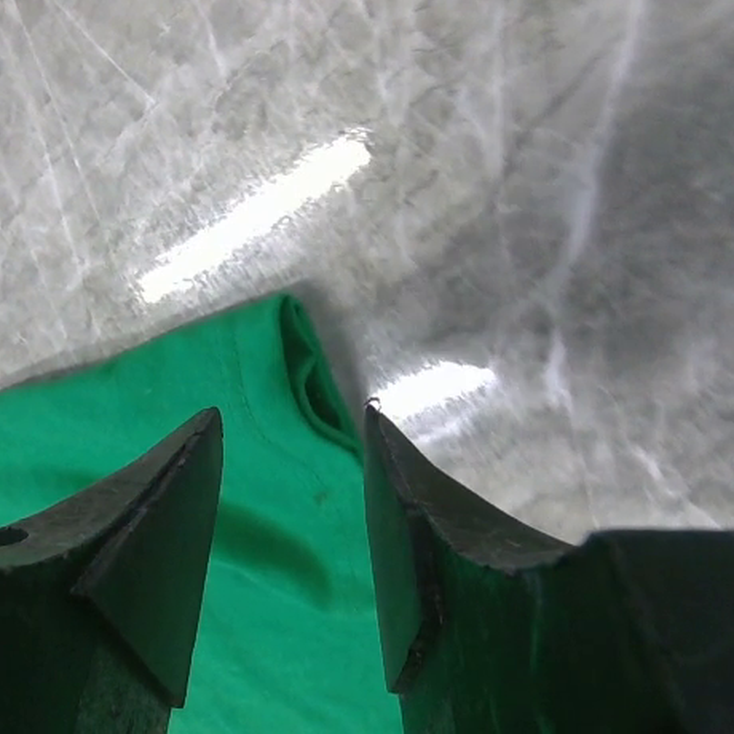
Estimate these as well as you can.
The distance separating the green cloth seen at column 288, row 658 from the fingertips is 133mm.
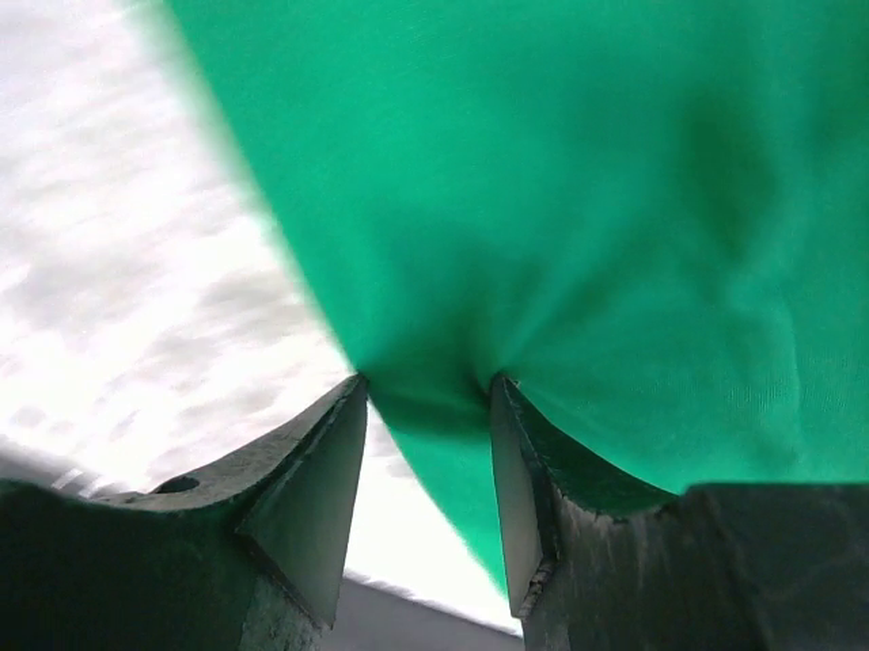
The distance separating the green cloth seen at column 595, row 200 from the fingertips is 69mm.
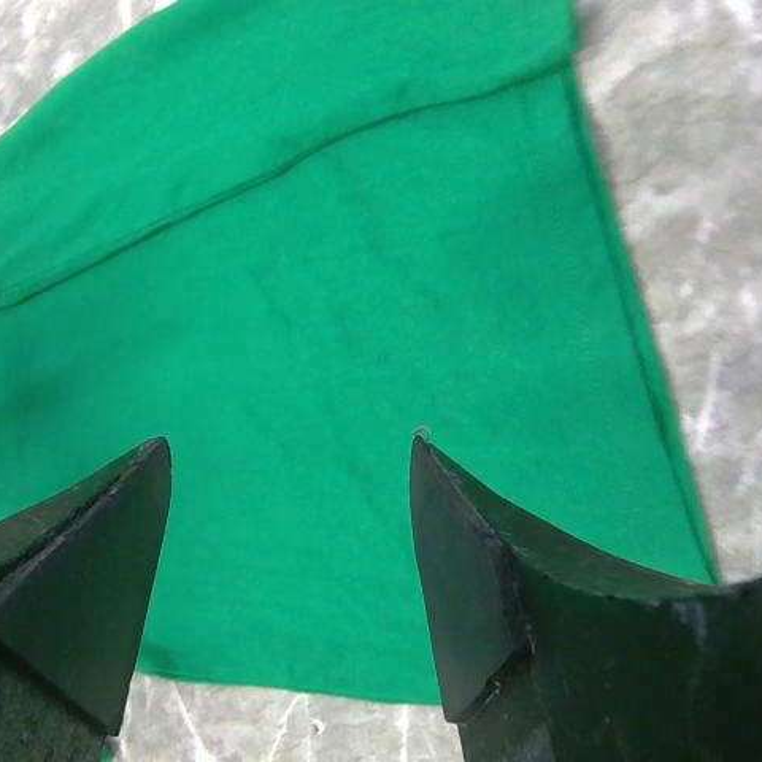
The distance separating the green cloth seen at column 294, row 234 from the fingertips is 153mm.
